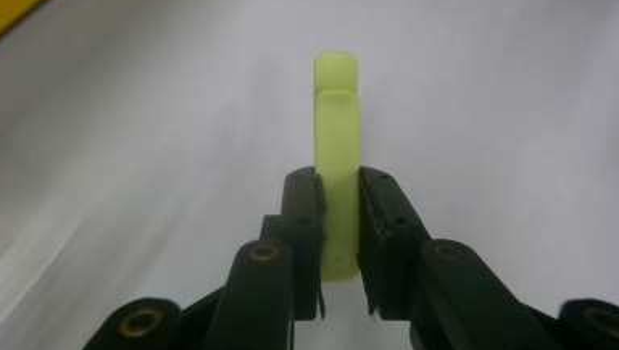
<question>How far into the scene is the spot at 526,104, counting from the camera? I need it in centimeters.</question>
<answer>18.2 centimeters.</answer>
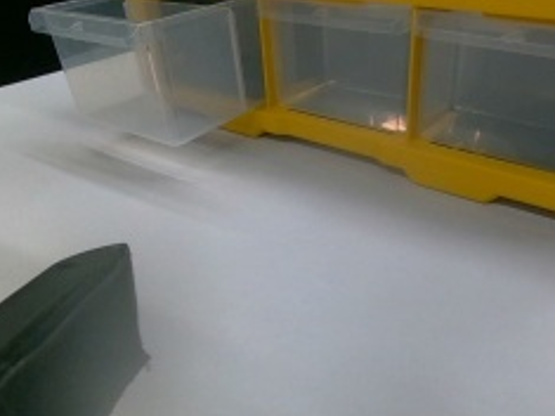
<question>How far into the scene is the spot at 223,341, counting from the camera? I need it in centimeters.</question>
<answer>22.5 centimeters.</answer>
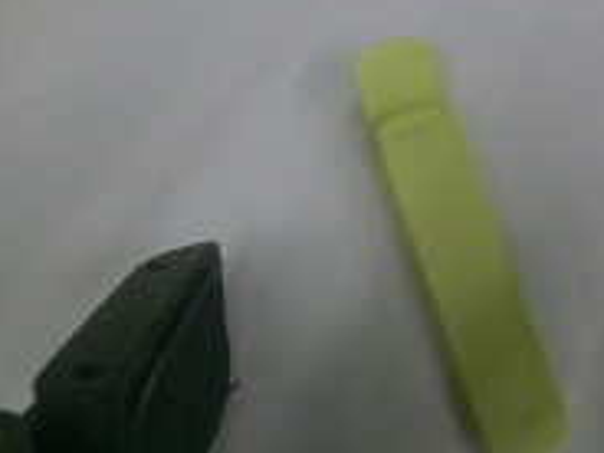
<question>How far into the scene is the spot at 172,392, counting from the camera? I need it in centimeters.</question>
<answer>7.6 centimeters.</answer>
